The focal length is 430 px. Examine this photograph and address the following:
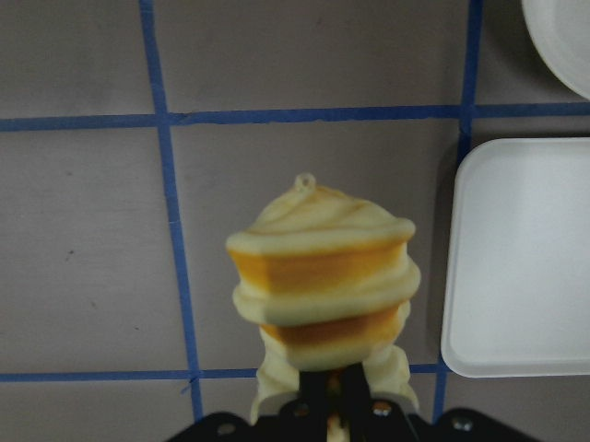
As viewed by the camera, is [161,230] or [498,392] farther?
[498,392]

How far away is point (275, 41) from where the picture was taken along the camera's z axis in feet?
1.045

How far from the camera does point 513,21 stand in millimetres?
314

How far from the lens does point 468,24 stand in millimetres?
315

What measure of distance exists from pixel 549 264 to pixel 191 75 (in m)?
0.341

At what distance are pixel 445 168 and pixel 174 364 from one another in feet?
0.998

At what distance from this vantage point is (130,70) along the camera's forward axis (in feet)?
1.065

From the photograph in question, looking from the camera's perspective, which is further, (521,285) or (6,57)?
(521,285)

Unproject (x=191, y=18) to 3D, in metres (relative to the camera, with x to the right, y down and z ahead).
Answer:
(-0.077, -0.148, 0.313)

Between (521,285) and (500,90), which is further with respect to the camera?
(521,285)

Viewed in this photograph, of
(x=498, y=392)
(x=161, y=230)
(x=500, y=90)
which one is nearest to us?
(x=500, y=90)

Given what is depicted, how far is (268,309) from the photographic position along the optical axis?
0.136 metres

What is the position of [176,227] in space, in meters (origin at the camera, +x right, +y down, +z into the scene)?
(-0.103, 0.006, 0.366)

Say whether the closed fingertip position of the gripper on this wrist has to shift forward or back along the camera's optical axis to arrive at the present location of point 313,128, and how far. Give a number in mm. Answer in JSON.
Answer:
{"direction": "forward", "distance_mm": 179}

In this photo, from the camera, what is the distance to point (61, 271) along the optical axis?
378 millimetres

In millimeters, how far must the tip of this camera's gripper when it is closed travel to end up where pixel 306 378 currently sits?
28

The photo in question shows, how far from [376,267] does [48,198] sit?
1.052 ft

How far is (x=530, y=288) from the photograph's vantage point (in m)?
0.383

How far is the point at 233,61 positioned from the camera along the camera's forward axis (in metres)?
0.323

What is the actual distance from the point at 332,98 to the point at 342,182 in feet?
0.223

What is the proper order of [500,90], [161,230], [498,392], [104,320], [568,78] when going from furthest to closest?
[498,392] > [104,320] > [161,230] > [500,90] > [568,78]

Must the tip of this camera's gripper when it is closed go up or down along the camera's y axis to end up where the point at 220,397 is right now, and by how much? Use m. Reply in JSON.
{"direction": "down", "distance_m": 0.116}

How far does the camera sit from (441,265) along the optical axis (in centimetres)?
37.7

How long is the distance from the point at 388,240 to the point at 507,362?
344 millimetres

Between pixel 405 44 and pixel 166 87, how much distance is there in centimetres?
18.3

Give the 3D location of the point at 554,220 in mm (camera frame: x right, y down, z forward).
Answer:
(218, 0, 362)

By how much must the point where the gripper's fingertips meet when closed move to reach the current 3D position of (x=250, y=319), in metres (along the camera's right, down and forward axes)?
(-0.027, -0.026, -0.020)
